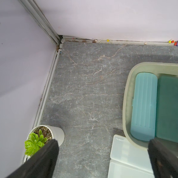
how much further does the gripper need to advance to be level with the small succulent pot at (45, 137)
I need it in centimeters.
About 13.9 cm along the axis.
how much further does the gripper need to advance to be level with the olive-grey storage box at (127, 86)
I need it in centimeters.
About 23.4 cm along the axis.
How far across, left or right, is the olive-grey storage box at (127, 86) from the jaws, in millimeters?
Roughly 86 mm to the right for the olive-grey storage box at (127, 86).
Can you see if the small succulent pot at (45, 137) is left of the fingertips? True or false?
True.
